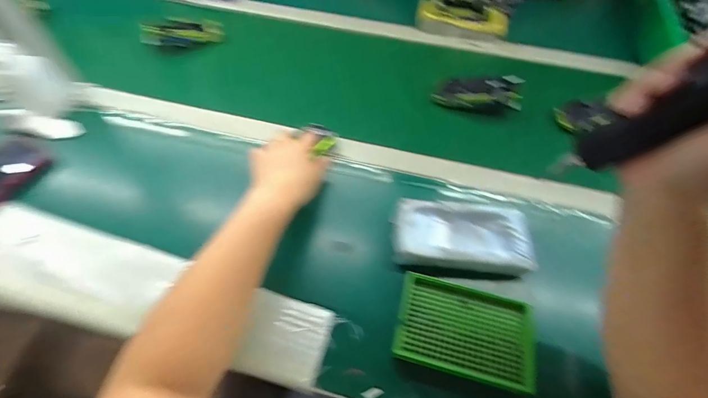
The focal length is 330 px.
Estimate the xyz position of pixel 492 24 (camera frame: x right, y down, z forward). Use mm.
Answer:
(270, -340, 652)

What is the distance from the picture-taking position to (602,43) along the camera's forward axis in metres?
0.770

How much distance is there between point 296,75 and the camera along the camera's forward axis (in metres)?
0.842

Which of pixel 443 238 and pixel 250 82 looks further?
pixel 250 82

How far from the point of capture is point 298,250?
0.477 metres

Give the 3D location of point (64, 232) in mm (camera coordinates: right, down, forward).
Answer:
(-361, 42, 416)

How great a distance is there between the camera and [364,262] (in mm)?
453

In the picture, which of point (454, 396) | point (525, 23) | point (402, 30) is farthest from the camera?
point (525, 23)

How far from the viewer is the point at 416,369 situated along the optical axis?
36.0 centimetres

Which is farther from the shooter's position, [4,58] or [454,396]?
[4,58]

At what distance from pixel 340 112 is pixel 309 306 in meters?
0.542

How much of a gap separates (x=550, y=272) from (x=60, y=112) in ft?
2.590

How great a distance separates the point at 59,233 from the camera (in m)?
0.415

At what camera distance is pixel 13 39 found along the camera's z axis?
18.38 inches

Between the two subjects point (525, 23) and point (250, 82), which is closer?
point (250, 82)

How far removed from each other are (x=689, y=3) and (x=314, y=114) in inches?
29.27

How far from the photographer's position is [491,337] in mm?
361

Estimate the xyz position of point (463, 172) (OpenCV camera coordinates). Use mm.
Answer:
(165, -40, 504)

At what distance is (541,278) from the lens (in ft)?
1.666

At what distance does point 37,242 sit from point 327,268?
361mm

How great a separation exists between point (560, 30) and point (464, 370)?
97.6 cm

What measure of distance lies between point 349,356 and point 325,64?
652 millimetres

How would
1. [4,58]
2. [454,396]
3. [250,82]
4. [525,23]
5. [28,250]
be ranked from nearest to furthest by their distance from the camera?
[454,396], [28,250], [4,58], [250,82], [525,23]
